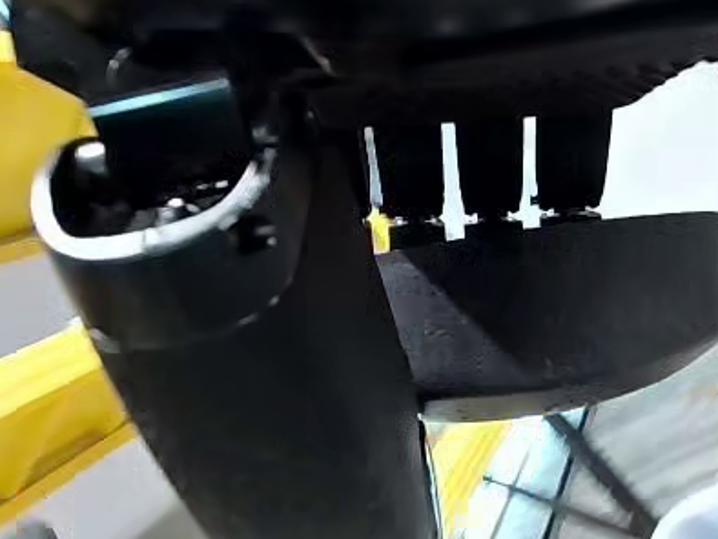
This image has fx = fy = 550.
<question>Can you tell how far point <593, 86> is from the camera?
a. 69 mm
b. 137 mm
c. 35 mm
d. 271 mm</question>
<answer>a</answer>
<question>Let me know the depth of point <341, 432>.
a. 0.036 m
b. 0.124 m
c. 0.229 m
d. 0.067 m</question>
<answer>d</answer>
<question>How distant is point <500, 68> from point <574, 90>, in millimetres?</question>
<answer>16 mm.</answer>
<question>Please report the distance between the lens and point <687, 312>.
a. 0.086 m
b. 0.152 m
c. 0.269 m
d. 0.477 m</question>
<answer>a</answer>
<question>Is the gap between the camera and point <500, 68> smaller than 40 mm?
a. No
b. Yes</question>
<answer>a</answer>
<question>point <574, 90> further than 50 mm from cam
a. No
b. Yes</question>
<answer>b</answer>
